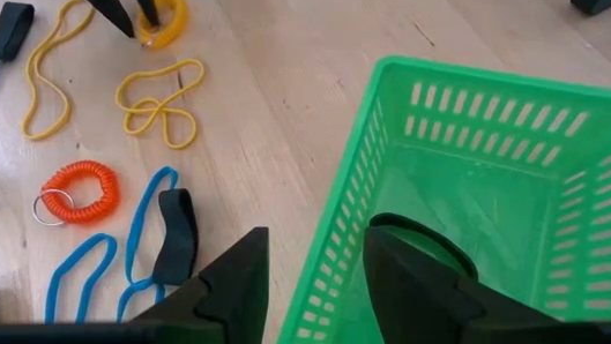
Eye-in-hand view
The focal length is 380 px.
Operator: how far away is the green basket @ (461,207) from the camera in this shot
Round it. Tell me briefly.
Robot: About 8 inches from the camera.
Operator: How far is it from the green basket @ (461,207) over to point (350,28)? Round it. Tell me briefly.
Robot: That's roughly 6 inches.
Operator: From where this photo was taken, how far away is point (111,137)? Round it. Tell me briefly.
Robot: 10 inches from the camera.
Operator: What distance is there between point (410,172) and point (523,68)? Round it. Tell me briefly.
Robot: It comes to 4 inches.
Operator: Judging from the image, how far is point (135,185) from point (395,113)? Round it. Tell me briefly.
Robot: I get 7 inches.
